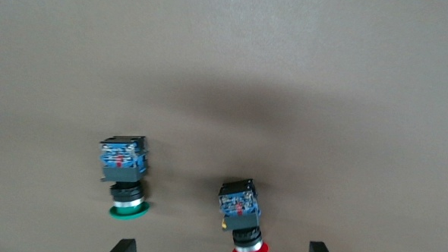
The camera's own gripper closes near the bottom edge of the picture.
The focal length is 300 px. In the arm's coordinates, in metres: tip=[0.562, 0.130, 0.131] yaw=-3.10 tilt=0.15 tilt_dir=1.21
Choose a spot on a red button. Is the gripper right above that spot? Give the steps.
Red button: at (243, 224)
Going straight down, the gripper lands at: (240, 167)
Offset right in the image ≈ 0.003 m
Offset up in the image ≈ -0.048 m
Image right, in the arm's axes = (cos(yaw), sin(yaw)) = (cos(-3.10), sin(-3.10)) = (-0.999, -0.042)
Image up, in the arm's axes = (-sin(yaw), cos(yaw)) = (0.042, -0.999)
Move = offset right × image right + offset up × image up = 0.003 × (-0.999, -0.042) + (-0.048) × (0.042, -0.999) = (-0.005, 0.048) m
Goal = tip + move = (0.562, 0.130) + (-0.005, 0.048) = (0.557, 0.178) m
Length of the move = √((-0.005)² + 0.048²) = 0.048 m
Lined up (within 0.02 m)? 0.048 ≥ 0.02, so no
